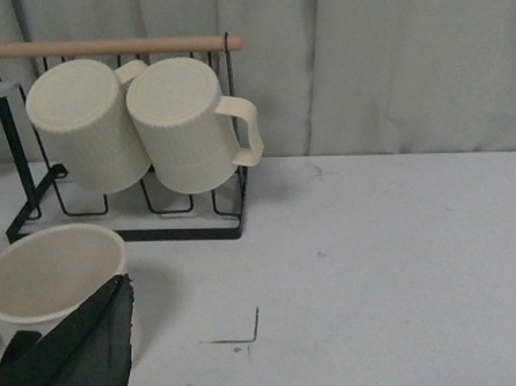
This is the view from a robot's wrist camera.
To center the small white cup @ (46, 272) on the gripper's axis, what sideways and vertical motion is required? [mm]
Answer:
left by 191, down by 211
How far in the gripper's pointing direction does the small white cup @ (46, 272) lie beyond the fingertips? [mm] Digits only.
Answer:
232
